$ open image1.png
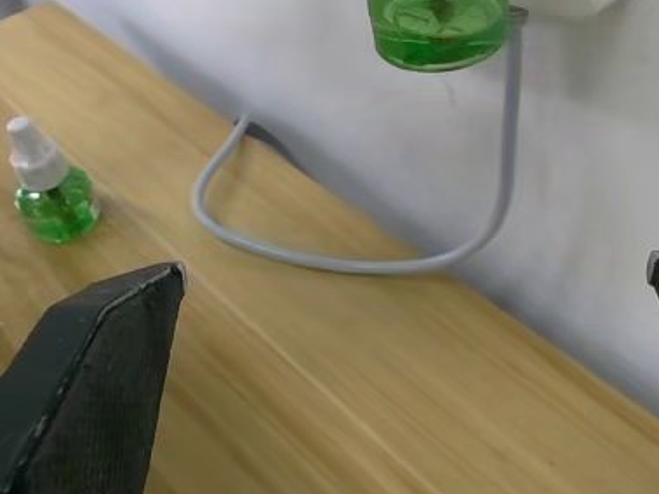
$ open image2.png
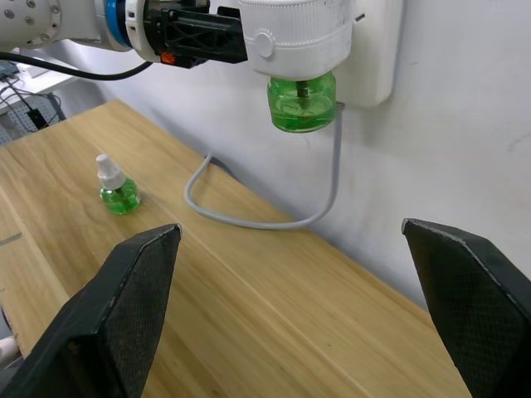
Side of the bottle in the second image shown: left.
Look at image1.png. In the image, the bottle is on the left.
